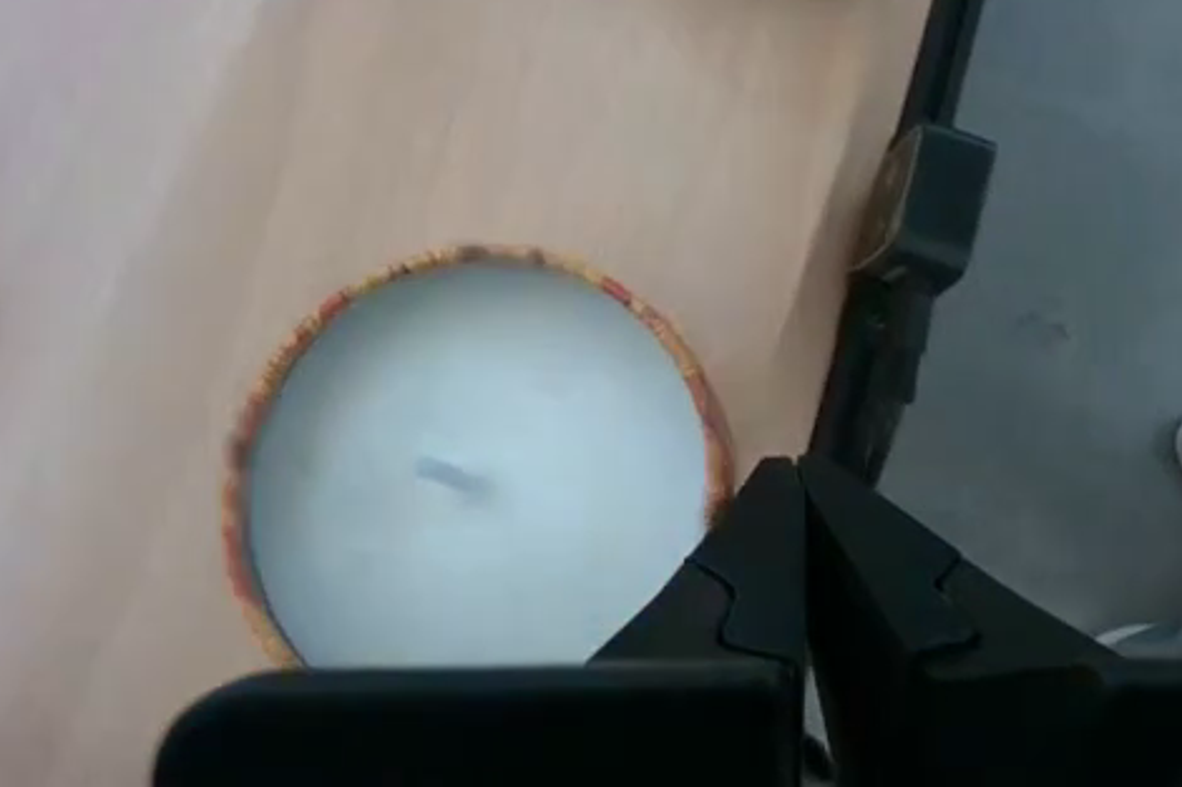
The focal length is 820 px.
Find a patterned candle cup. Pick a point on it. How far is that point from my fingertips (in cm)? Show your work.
Where the fingertips would meet: at (786, 484), depth ~ 11.0 cm
Patterned candle cup: at (479, 486), depth ~ 12.3 cm
Ahead = object depth - fingertip depth = 12.3 - 11.0 = 1.3 cm
Right of the fingertips ~ -4.5 cm
Down from the fingertips ~ 0.3 cm
Total distance = sqrt(ahead**2 + right**2 + down**2) = sqrt(1.3**2 + (-4.5)**2 + 0.3**2) = 4.7 cm
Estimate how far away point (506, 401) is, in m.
0.125
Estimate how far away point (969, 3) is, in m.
0.317
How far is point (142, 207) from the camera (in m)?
0.134
